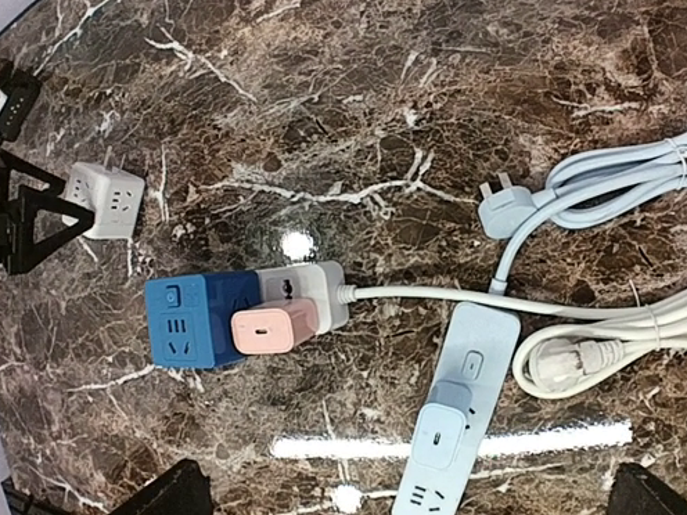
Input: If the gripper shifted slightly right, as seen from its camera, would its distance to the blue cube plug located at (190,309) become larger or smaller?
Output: larger
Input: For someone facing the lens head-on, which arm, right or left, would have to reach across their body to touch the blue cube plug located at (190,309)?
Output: left
